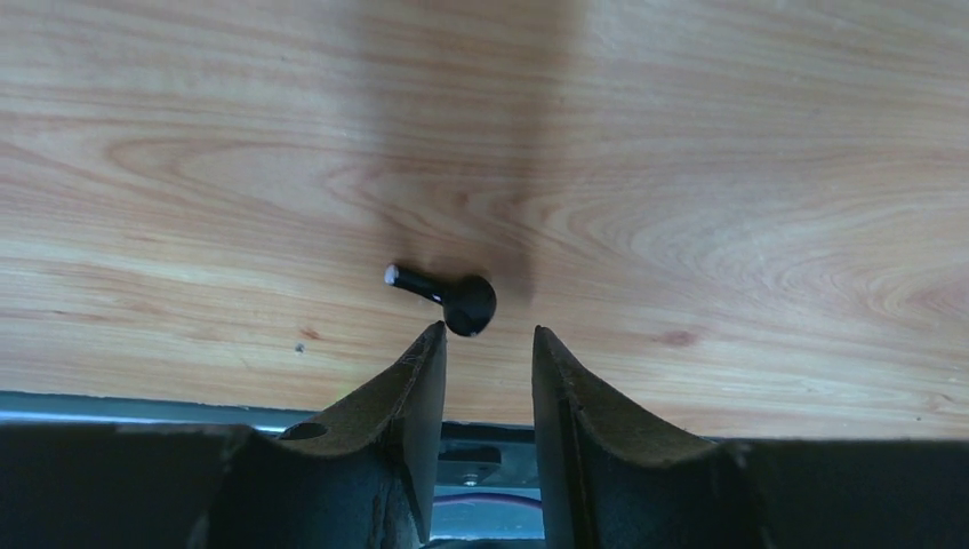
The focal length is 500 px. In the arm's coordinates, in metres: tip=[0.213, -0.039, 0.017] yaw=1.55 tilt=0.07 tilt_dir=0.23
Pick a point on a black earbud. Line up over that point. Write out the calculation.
Black earbud: at (465, 297)
Where the gripper would land: (488, 333)
Offset right in the picture ~ -0.006 m
Offset up in the picture ~ 0.014 m
Picture right, in the arm's axes = (cos(yaw), sin(yaw)) = (cos(1.55), sin(1.55)) = (0.021, 1.000)
Picture up, in the arm's axes = (-sin(yaw), cos(yaw)) = (-1.000, 0.021)
Move = offset right * picture right + offset up * picture up = -0.006 * (0.021, 1.000) + 0.014 * (-1.000, 0.021) = (-0.014, -0.006) m
Goal = tip + move = (0.213, -0.039) + (-0.014, -0.006) = (0.199, -0.045) m
Length of the move = sqrt((-0.014)**2 + (-0.006)**2) = 0.015 m
Lined up before moving (within 0.02 m)? 0.015 < 0.02, so yes
